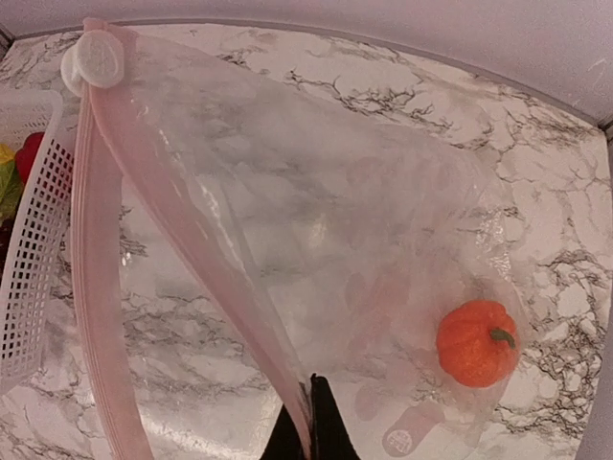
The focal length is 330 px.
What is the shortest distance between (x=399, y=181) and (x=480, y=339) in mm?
174

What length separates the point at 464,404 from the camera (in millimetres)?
271

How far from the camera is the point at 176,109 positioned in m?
0.361

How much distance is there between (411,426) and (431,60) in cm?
42.2

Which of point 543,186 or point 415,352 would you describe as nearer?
point 415,352

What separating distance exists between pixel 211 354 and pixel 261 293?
7.8cm

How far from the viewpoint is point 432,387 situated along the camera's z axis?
0.911ft

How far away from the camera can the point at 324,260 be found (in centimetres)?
31.2

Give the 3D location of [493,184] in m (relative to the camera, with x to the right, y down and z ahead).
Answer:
(0.217, -0.048, 0.322)

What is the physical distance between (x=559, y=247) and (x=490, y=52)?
0.853ft

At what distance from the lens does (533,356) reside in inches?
10.87

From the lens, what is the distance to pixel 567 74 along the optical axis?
308mm

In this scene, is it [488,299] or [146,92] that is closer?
[488,299]

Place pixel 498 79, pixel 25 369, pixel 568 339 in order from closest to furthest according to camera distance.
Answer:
pixel 25 369, pixel 568 339, pixel 498 79

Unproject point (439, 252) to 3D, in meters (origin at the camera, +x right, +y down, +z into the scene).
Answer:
(0.140, 0.025, 0.308)

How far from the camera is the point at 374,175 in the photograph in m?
0.329

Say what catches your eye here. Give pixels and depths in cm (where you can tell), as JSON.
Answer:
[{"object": "round orange toy fruit", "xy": [477, 342], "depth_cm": 24.6}, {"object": "basket", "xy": [29, 240], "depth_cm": 24.4}, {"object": "clear crinkly zip-top bag", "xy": [288, 191]}]

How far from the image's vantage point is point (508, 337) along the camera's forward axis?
0.828 feet
